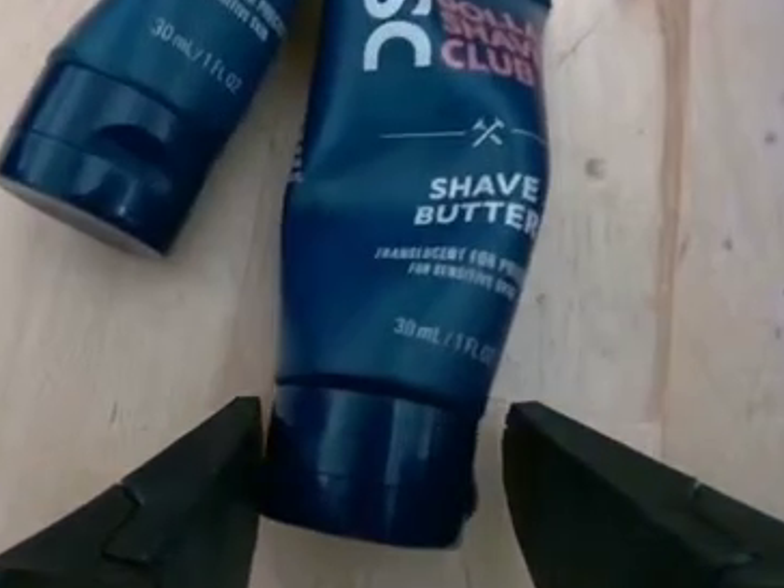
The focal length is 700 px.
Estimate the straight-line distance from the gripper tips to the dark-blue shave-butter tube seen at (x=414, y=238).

3.3 cm.

